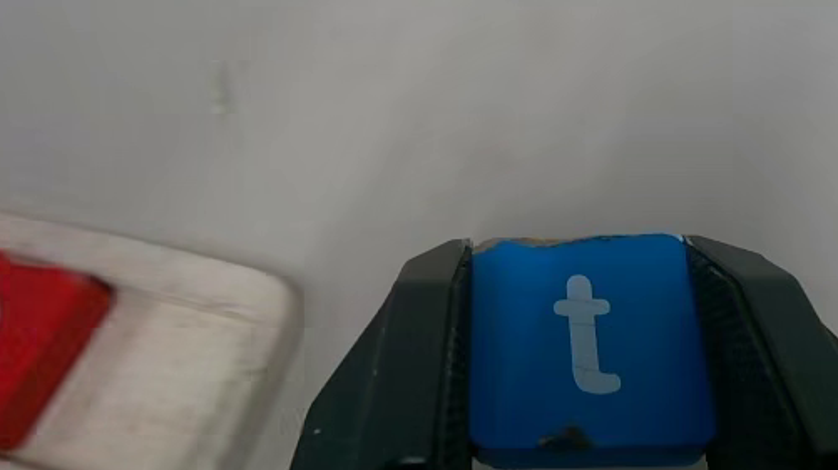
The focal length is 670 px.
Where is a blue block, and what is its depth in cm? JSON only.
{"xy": [587, 352], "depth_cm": 8.7}
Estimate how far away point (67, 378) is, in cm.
10.8
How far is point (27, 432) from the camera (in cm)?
10.3
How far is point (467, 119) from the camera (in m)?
0.140
